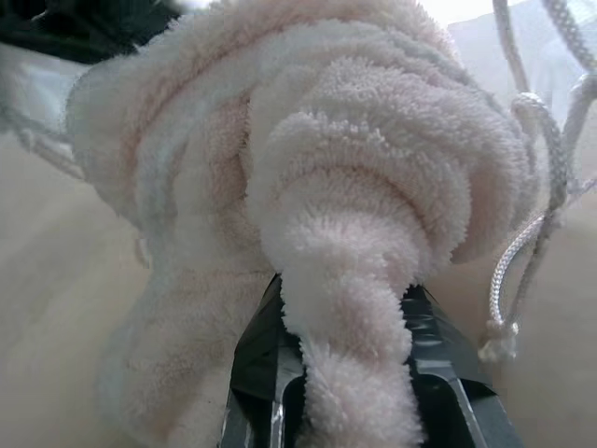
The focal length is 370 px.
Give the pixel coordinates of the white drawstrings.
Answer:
(557,175)

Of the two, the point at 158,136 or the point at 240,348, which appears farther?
the point at 158,136

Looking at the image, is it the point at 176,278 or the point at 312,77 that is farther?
the point at 176,278

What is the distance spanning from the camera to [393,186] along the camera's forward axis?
63 millimetres

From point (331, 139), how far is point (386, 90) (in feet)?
0.045

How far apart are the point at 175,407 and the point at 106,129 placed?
7.7 cm

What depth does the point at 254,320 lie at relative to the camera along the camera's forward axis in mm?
69

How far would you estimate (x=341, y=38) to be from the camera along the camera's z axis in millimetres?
77

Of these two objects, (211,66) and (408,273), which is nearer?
(408,273)

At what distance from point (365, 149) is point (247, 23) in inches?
1.96

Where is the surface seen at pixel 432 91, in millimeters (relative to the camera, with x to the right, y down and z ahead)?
(25, -24, 66)

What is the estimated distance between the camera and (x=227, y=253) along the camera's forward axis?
9.8cm

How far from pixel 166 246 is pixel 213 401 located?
45mm

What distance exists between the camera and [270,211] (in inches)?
2.72

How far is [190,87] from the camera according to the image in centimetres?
9.5

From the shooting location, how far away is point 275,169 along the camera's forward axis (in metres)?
0.067

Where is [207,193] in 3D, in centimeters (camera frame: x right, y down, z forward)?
(-2.2, -0.8, 9.3)

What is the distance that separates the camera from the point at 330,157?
6.3 centimetres

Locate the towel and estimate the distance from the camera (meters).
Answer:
[326,187], 0.063 meters
